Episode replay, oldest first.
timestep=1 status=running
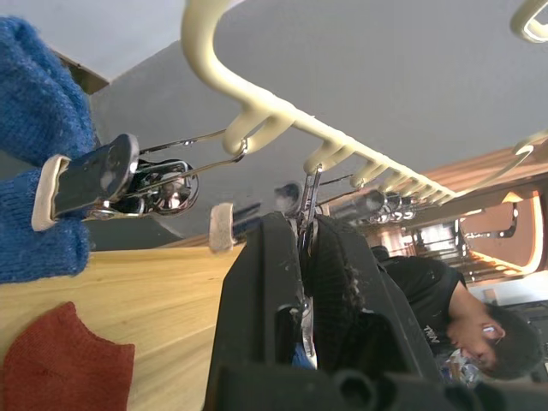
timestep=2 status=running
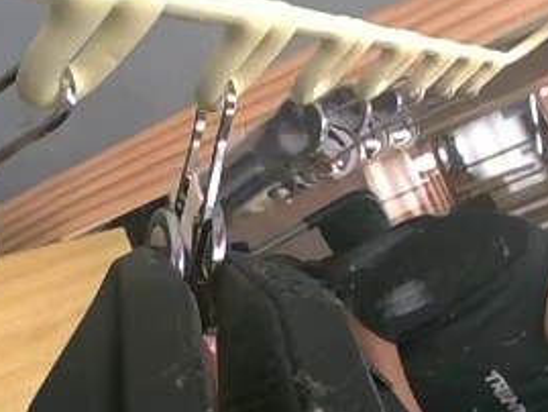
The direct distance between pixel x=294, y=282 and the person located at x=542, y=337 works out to 1.021 metres.
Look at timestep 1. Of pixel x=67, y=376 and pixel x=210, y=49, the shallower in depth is pixel x=210, y=49.
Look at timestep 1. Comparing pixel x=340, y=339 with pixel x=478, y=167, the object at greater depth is pixel x=478, y=167.
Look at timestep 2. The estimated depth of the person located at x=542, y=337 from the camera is 1.045 metres.
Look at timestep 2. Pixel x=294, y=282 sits 0.089 metres from the camera.
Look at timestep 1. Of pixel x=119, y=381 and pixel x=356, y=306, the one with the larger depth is pixel x=119, y=381.
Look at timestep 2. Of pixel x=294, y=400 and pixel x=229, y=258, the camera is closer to pixel x=294, y=400.
